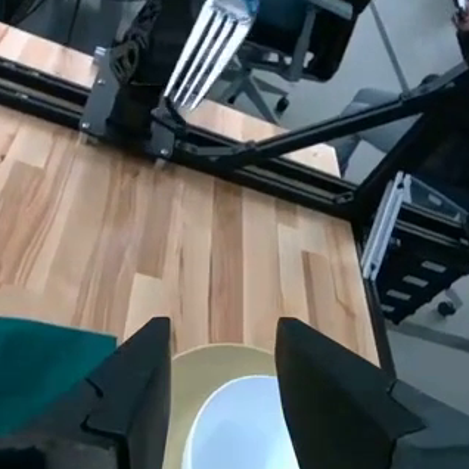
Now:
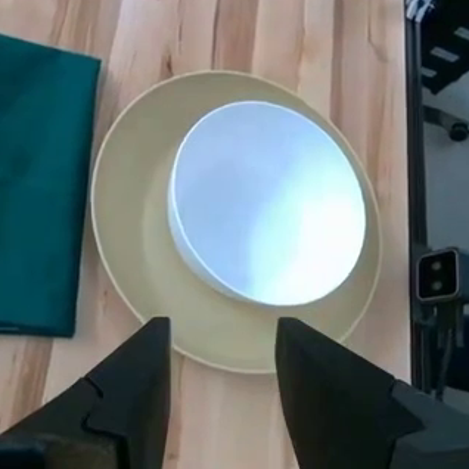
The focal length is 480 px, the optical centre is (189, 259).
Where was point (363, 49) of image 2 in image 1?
[333, 307]
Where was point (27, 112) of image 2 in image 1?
[53, 390]
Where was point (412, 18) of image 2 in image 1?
[368, 278]
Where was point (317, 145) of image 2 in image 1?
hidden
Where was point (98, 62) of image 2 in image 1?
[114, 340]
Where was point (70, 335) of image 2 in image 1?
out of view
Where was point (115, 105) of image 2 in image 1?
hidden
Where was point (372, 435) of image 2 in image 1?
on the gripper
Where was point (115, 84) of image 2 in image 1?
hidden
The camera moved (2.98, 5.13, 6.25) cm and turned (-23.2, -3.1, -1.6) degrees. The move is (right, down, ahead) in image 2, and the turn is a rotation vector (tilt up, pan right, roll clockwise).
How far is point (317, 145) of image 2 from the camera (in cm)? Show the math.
Match in image 1: hidden, so can't triangulate
Depth by eye: about 38.9 cm
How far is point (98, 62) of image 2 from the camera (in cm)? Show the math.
Match in image 1: (114, 340)
Lens distortion: small
Corrected for the turn = (114, 340) rotated by (23.2, 3.1, 1.6) degrees = (140, 141)
Parallax in y = 141 - 62 = 79 px
Pixels from centre = 141 - 259 = -118 px
Depth = (focal length * move down - pixels from centre * move ahead) / parallax = (480 * 5.13 - (-118) * 6.25) / 79 = (2462.4 - (-737.5)) / 79 = 3199.9 / 79 = 40.5 cm
